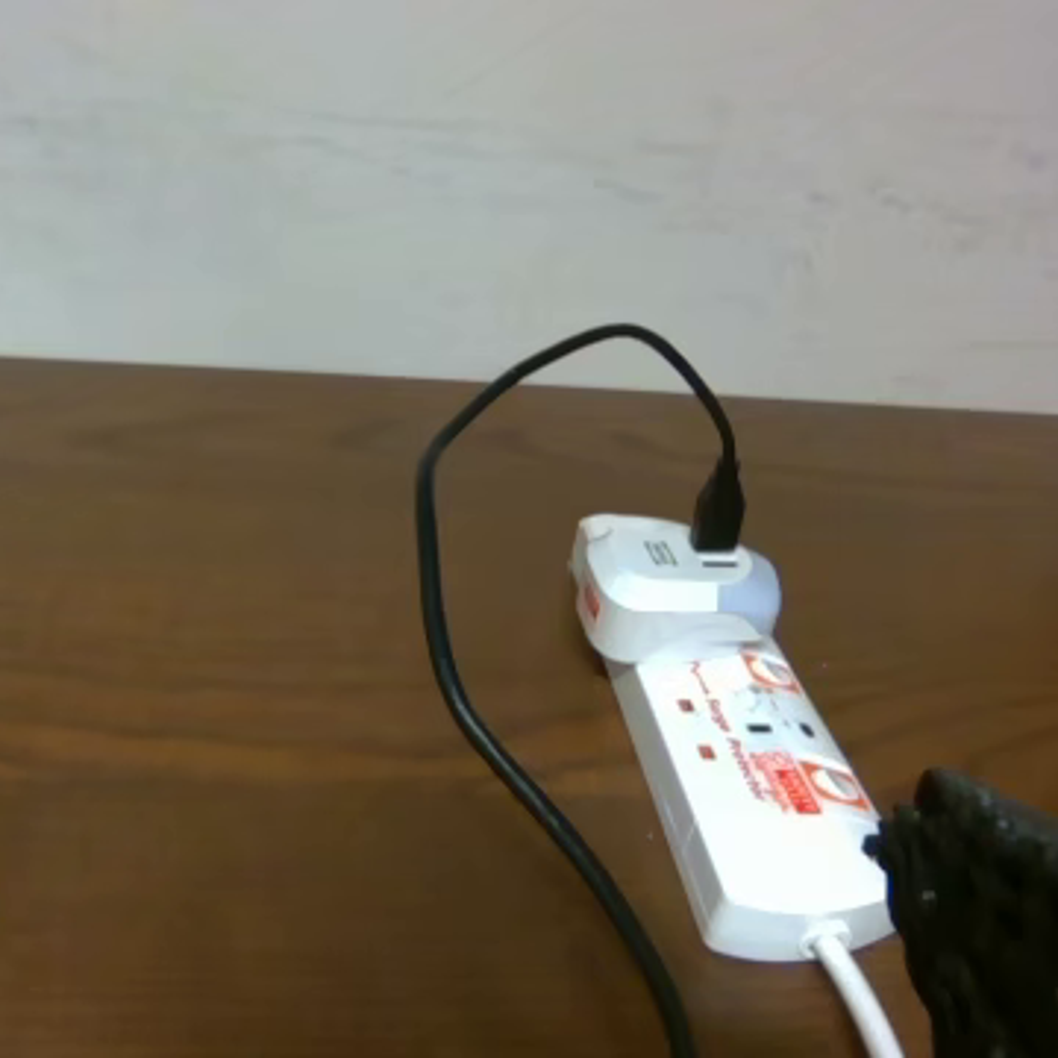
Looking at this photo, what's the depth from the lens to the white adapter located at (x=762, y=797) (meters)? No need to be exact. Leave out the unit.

0.30

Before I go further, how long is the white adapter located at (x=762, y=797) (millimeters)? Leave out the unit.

156

